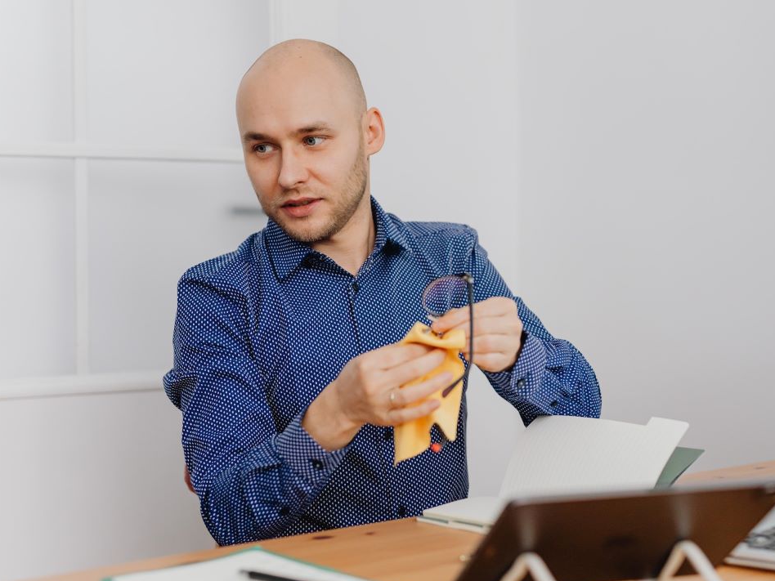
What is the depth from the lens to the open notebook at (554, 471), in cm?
134.0
